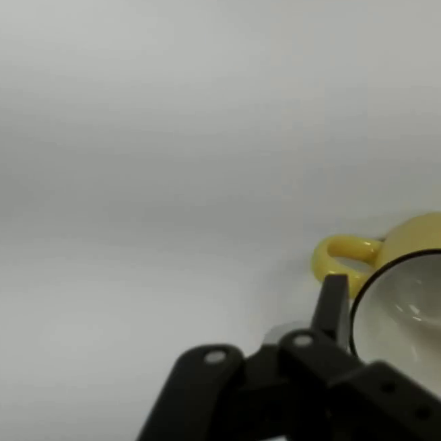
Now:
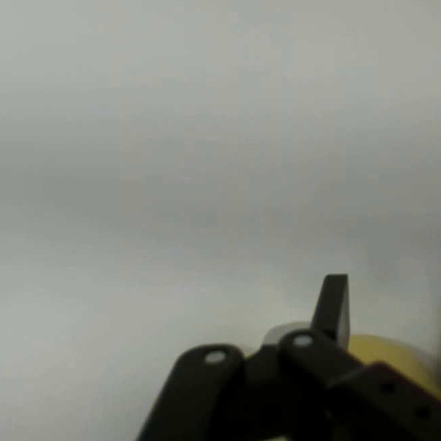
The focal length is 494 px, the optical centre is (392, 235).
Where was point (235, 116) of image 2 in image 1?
[344, 59]
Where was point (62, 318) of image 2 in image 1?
[226, 222]
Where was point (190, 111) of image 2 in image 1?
[314, 59]
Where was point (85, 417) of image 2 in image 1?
[241, 299]
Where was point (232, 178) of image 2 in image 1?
[343, 103]
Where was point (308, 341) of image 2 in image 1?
on the gripper
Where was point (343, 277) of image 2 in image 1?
on the gripper
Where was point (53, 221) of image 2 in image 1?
[220, 150]
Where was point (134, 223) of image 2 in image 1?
[276, 145]
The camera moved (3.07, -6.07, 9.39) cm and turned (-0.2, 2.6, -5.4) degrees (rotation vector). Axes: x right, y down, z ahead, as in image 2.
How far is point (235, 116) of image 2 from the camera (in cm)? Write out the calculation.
In image 1: (344, 59)
Lens distortion: small
With the camera's turn undone = (344, 59) rotated by (0.2, -2.6, 5.4) degrees = (338, 51)
Shift in x = 338 - 235 = 103 px
Pixels from centre = 338 - 392 = -54 px
Depth = (focal length * move right - pixels from centre * move ahead) / shift = (494 * 3.07 - (-54) * 9.39) / 103 = (1516.58 - (-507.06)) / 103 = 2023.64 / 103 = 19.6 cm
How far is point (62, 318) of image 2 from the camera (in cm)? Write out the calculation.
In image 1: (226, 222)
Lens distortion: small
With the camera's turn undone = (226, 222) rotated by (0.2, -2.6, 5.4) degrees = (203, 203)
Shift in x = 203 - 62 = 141 px
Pixels from centre = 203 - 392 = -189 px
Depth = (focal length * move right - pixels from centre * move ahead) / shift = (494 * 3.07 - (-189) * 9.39) / 141 = (1516.58 - (-1774.71)) / 141 = 3291.29 / 141 = 23.3 cm
